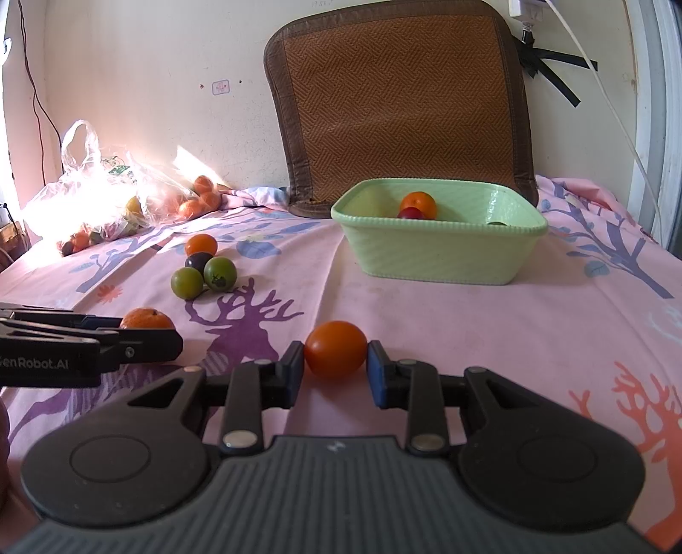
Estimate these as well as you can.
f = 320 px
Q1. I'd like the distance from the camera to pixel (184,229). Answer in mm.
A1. Estimated at 411 millimetres.

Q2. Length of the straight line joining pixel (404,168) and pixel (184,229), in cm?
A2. That's roughly 33.5 centimetres.

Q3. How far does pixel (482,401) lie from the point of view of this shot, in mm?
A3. Close to 67 millimetres.

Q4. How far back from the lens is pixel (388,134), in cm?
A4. Around 43.5 centimetres.

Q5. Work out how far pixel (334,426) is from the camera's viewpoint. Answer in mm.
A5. 136 millimetres or so.

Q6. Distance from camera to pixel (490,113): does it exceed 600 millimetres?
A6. no

